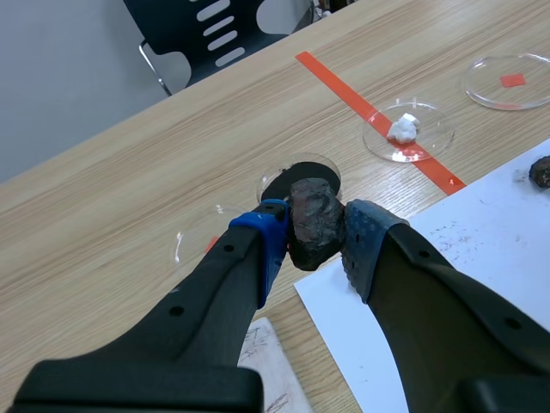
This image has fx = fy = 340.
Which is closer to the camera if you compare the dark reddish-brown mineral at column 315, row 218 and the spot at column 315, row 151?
the dark reddish-brown mineral at column 315, row 218
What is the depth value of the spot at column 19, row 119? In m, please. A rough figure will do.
~0.89 meters
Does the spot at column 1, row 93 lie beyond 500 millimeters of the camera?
yes
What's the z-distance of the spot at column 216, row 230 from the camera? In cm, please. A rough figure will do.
~35 centimeters
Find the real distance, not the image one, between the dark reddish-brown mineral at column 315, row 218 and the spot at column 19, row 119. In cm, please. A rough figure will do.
~105 centimeters
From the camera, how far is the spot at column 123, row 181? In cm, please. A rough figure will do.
~44 centimeters
